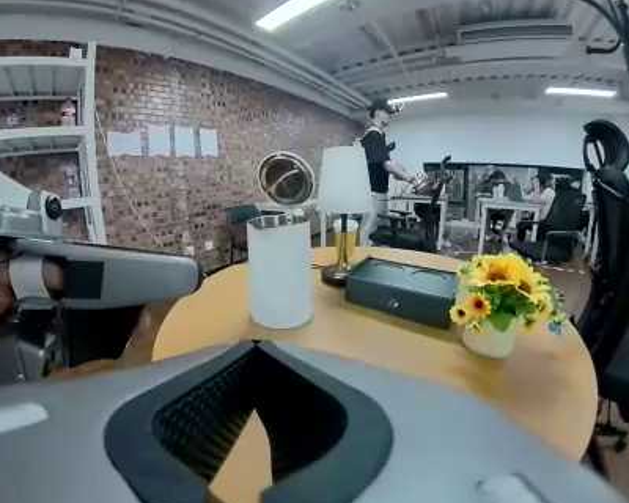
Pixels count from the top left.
Question: Determine whether the point at x=346, y=60 or the point at x=197, y=168 is closer to the camera.
Answer: Of the point at x=346, y=60 and the point at x=197, y=168, the lower depth value goes to the point at x=197, y=168.

Question: Find the dark green box. Give the pixel, then the depth in inches.
Answer: x=398, y=291, 20.5 in

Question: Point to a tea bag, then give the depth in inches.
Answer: I don't see the tea bag anywhere in the frame.

